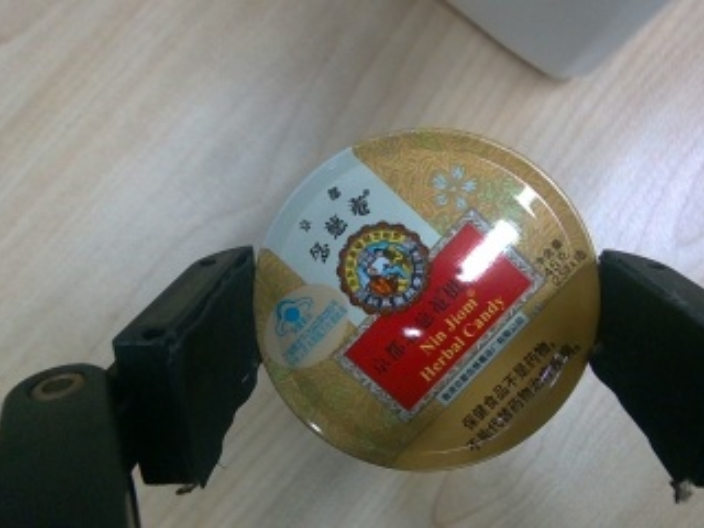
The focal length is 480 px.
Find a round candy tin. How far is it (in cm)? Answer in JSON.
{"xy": [427, 302], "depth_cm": 8.7}
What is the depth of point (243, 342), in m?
0.089
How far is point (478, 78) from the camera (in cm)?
16.2
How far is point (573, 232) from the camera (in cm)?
8.8
